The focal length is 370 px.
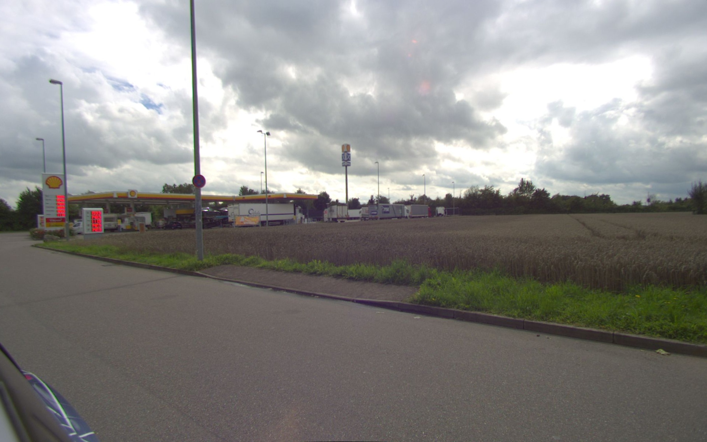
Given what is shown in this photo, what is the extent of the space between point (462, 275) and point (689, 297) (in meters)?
3.19

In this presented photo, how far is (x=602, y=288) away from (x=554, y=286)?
660 millimetres

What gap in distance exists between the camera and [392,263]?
8.34 metres

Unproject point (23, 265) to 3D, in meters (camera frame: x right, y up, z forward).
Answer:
(-13.37, -1.82, 15.11)

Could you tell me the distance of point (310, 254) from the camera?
10.0 m

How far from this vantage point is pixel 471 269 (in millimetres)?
7224

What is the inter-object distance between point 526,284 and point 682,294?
1.96m

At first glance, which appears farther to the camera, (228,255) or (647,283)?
(228,255)

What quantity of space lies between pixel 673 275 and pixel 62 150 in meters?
35.7

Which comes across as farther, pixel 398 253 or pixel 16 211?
pixel 16 211

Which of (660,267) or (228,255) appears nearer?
(660,267)

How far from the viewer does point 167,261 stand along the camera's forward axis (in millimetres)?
12334

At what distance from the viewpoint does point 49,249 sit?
2338 centimetres

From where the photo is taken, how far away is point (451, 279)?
701cm

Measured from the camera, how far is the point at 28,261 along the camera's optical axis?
16.7 metres

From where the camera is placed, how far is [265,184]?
47343 mm

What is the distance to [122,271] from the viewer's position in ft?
40.5

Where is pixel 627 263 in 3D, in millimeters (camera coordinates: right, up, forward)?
(4404, -674, 5783)

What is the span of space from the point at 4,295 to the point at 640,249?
524 inches

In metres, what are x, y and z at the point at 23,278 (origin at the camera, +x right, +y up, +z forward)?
(-9.71, -1.71, 11.00)

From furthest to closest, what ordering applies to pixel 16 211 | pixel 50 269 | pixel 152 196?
pixel 16 211, pixel 152 196, pixel 50 269

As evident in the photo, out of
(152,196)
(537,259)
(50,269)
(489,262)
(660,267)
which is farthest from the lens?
(152,196)

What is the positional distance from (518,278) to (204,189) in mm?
9170
